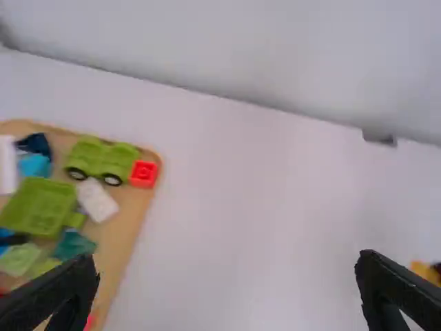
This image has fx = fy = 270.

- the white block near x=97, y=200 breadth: 1.4 inches
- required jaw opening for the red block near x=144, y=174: 1.4 inches
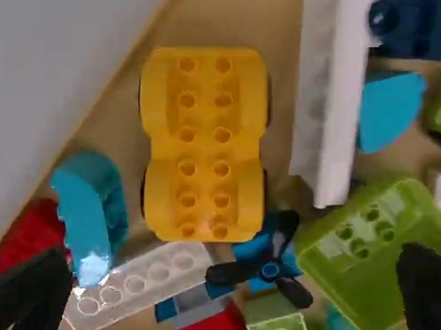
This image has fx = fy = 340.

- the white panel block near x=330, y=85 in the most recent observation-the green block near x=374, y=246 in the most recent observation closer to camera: The white panel block
